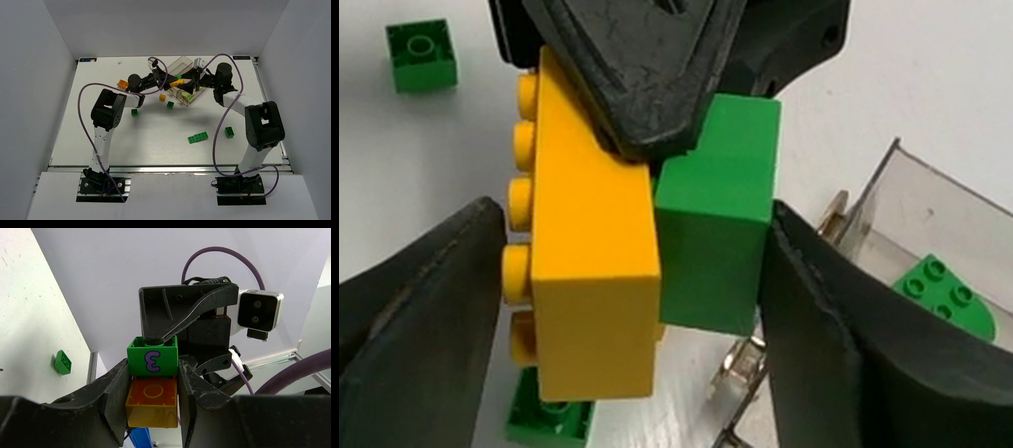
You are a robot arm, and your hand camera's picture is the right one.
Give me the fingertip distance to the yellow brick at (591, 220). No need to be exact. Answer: About 2 centimeters.
